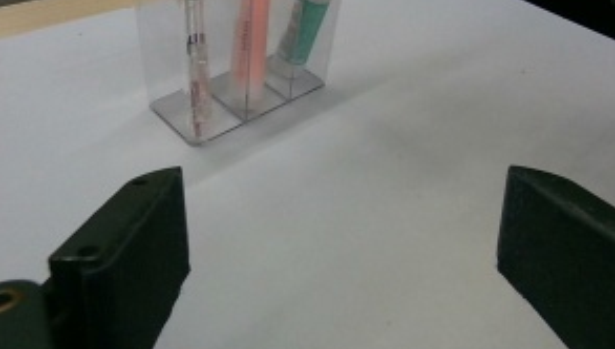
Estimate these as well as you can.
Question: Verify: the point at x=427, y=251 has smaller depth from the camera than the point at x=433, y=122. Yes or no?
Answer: Yes.

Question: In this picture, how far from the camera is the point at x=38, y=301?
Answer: 6.2 cm, roughly.

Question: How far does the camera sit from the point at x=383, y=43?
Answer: It's roughly 42.7 cm from the lens.

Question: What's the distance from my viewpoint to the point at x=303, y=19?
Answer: I'd say 29.3 cm.

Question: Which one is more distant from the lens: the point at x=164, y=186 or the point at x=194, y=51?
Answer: The point at x=194, y=51 is more distant.

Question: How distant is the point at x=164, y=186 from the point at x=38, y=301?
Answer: Straight line: 3.0 cm.

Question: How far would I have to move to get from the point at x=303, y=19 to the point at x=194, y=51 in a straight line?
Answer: The distance is about 8.1 cm.

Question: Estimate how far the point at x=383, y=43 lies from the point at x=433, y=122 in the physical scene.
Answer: Somewhere around 11.9 cm.

